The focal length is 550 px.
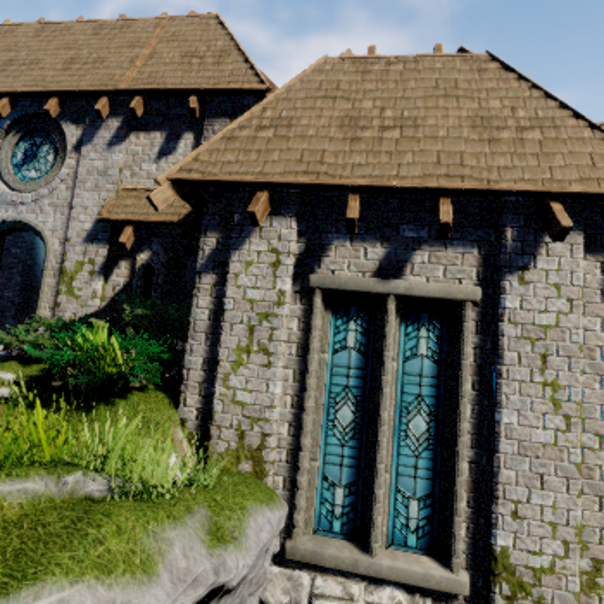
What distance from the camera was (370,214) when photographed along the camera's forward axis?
27.4 feet

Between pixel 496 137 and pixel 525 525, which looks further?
pixel 496 137

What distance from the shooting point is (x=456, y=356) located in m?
8.04

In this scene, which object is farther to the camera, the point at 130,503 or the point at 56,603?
the point at 130,503

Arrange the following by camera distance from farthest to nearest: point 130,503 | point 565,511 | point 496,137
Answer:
1. point 496,137
2. point 565,511
3. point 130,503

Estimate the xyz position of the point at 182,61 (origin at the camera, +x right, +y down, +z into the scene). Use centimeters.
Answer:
(-287, -575, 1244)

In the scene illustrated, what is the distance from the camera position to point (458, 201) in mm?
8231

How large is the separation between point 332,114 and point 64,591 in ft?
25.3

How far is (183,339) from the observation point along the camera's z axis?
10.5 meters

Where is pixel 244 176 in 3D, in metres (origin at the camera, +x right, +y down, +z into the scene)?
(-0.89, -1.90, 8.11)

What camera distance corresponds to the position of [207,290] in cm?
849

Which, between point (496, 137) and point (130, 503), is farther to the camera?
point (496, 137)

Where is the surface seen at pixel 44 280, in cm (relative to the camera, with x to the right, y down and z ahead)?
(-584, -51, 1182)

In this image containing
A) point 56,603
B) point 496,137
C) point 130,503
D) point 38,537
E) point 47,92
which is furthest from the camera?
point 47,92

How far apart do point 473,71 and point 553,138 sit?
7.23ft

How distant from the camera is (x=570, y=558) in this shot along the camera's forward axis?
24.4 ft

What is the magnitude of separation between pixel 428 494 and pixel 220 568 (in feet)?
12.9

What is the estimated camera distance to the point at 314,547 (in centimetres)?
784

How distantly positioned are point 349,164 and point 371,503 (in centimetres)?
477

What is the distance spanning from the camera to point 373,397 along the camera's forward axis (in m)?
8.15

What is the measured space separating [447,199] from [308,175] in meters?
1.98

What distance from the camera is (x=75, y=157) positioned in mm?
12207

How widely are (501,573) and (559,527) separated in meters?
0.92
